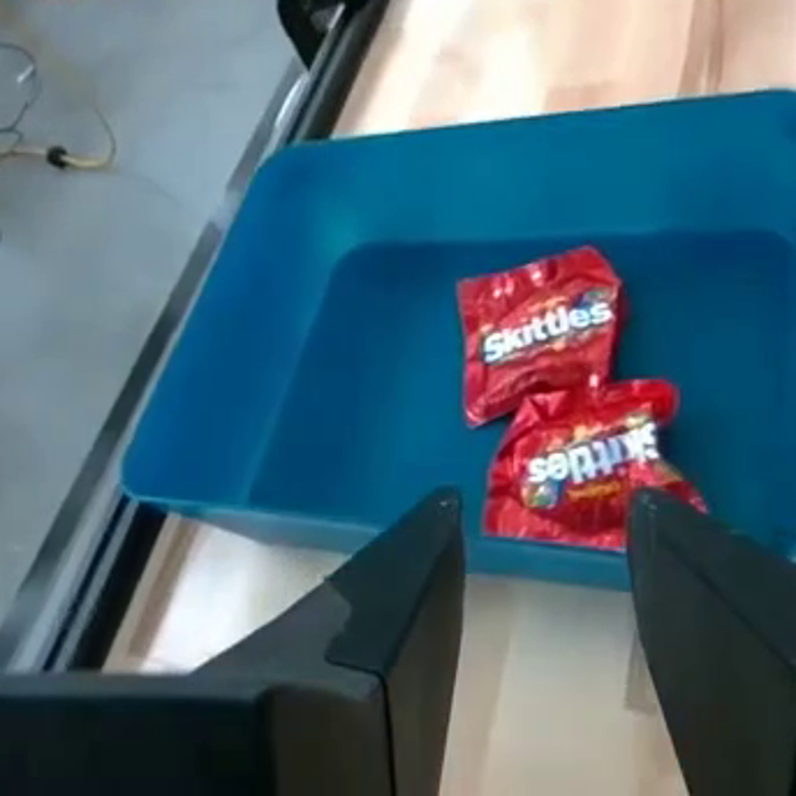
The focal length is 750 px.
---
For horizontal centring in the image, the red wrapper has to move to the left.
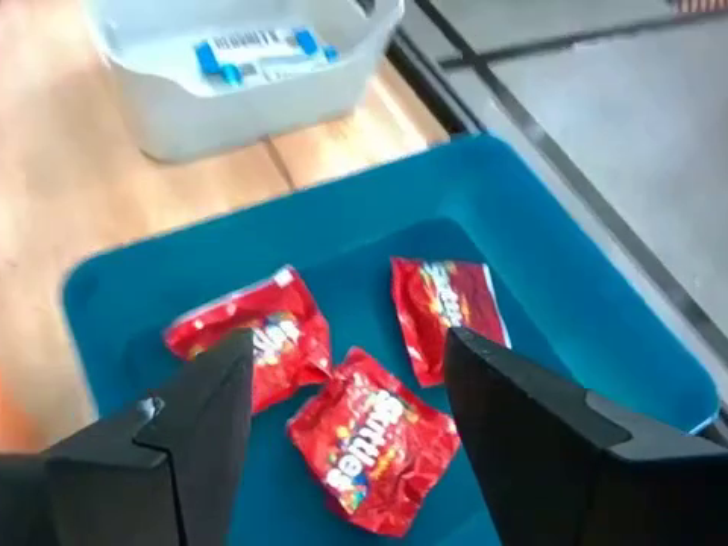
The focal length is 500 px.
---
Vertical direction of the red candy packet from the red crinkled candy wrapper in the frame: up
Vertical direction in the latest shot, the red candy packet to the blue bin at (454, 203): up.
